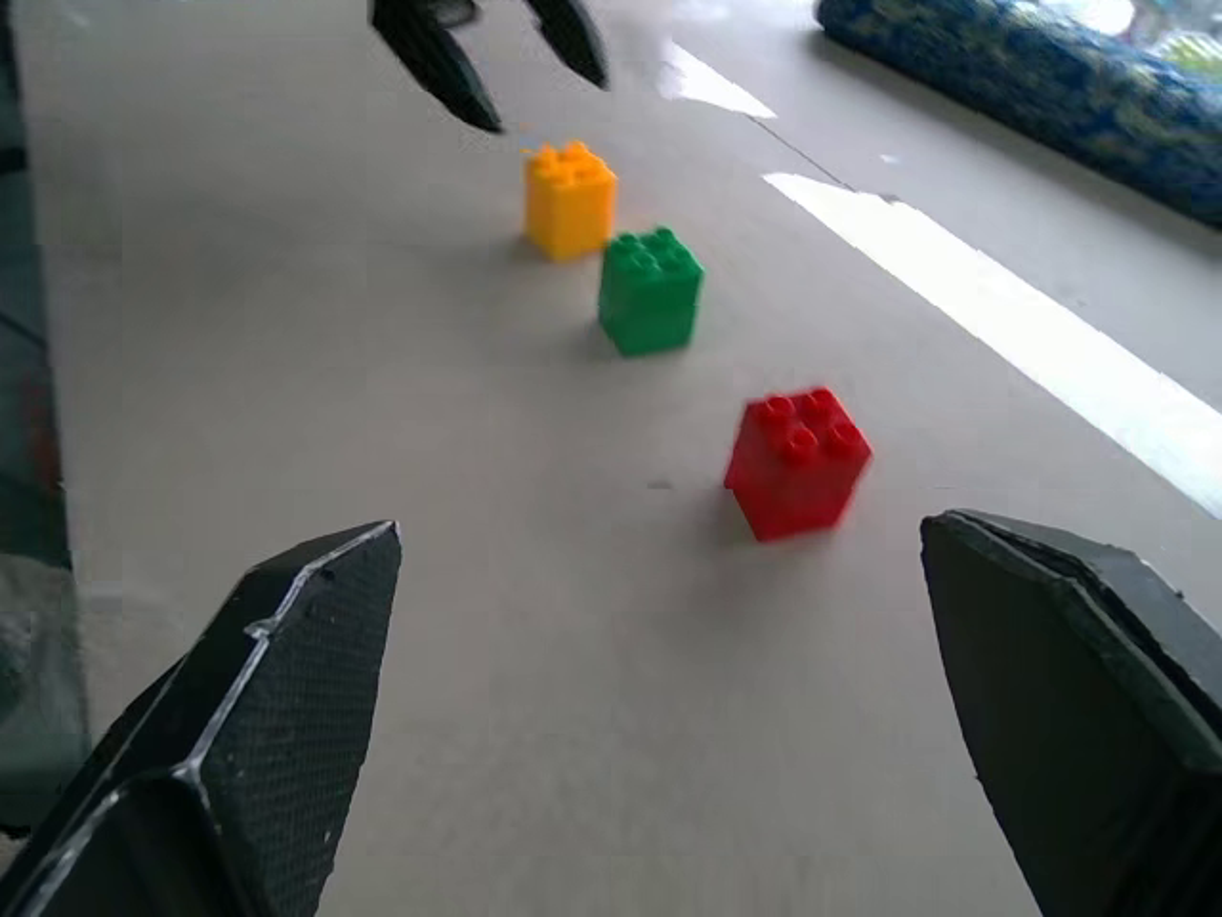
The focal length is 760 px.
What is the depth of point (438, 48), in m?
0.27
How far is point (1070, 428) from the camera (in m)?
0.27
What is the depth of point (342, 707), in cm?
8.0
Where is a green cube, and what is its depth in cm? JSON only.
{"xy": [652, 276], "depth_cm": 26.1}
